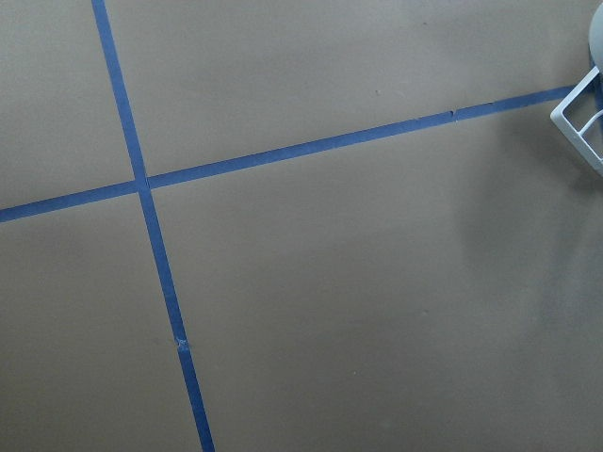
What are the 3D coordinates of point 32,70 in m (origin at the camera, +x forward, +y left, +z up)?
(0.345, 0.213, 0.125)

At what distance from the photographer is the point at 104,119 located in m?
0.351

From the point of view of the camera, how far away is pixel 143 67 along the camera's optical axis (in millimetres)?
352

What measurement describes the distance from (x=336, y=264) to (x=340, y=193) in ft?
0.196

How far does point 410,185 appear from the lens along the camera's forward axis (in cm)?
37.3

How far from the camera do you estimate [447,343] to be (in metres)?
0.379

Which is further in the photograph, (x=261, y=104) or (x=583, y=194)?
(x=583, y=194)

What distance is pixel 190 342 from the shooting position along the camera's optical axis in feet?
1.184

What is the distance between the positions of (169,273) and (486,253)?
0.270 meters

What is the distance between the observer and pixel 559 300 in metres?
0.387

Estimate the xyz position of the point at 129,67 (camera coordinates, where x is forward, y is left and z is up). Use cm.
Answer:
(35.1, 13.8, 13.0)

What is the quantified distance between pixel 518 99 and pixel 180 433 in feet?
1.323

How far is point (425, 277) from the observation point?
377mm

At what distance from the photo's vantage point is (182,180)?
357mm

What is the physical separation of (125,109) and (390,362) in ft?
0.995

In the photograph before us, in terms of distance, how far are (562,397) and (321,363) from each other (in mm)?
220

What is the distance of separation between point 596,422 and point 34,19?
1.934ft

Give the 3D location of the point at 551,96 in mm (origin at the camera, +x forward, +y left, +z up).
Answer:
(382, -218, 116)

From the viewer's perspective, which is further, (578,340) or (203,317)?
(578,340)

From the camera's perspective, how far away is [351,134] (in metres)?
0.368

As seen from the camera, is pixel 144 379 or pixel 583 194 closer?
pixel 144 379
